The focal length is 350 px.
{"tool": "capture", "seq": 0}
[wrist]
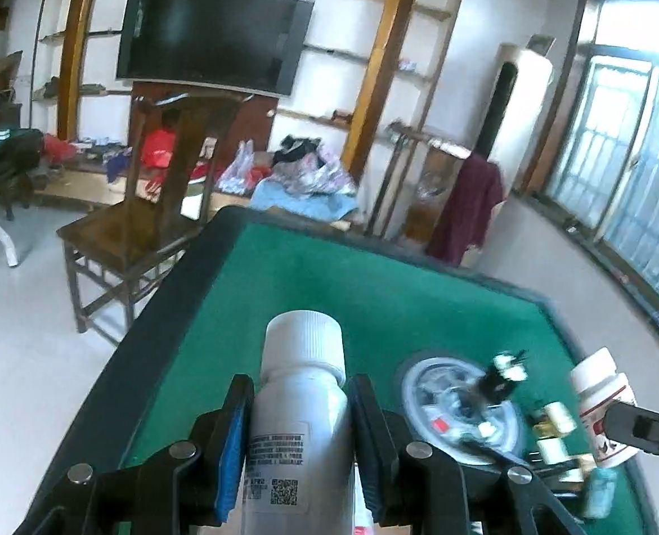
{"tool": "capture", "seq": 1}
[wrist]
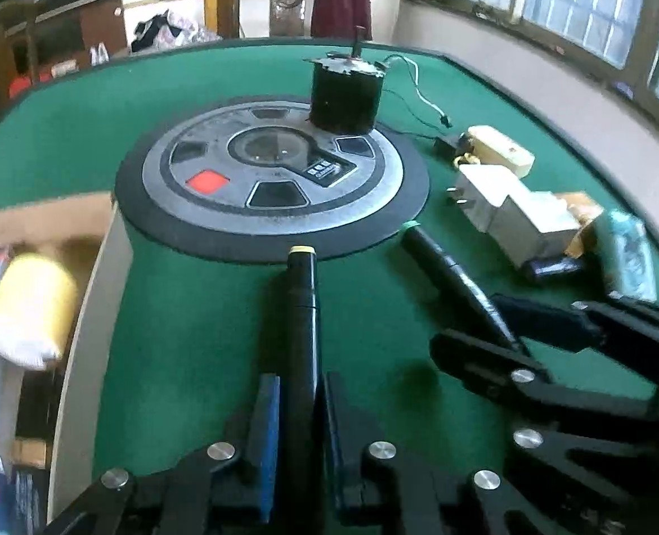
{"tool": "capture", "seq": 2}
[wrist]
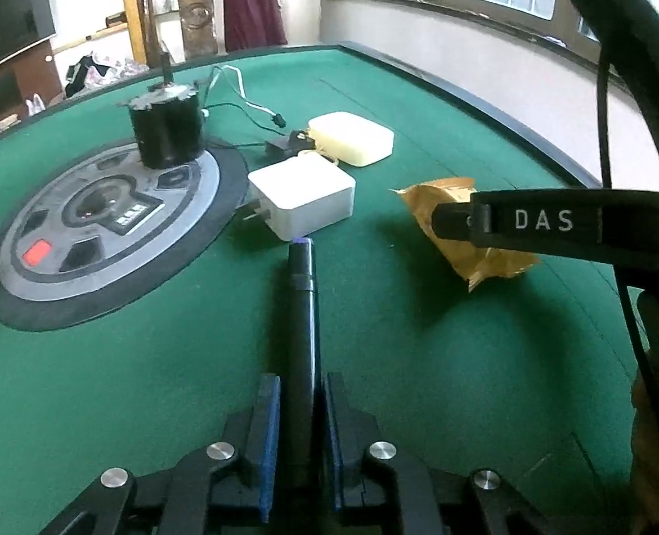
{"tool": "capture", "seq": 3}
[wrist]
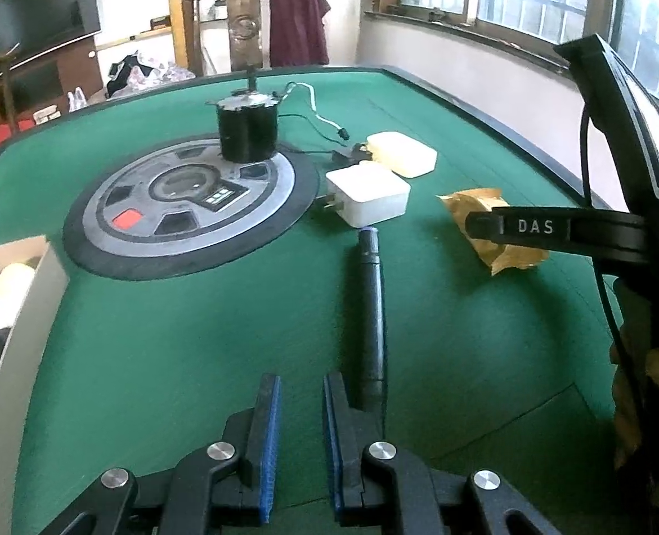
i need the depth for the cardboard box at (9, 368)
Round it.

It's about 4 in away.

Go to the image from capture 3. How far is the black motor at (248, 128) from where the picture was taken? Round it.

Around 11 in.

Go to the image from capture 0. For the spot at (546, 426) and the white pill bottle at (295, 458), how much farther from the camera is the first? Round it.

Looks like 14 in.

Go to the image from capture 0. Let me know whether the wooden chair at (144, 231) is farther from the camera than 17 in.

yes

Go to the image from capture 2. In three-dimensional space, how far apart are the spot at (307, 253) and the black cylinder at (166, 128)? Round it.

Around 6 in, point to point.

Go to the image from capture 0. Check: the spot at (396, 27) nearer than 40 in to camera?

no

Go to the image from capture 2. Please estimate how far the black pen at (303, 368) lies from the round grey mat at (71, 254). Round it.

7 in or so.

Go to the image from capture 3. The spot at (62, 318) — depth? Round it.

Estimated at 7 in.

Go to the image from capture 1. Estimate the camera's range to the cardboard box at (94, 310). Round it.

Somewhere near 4 in.

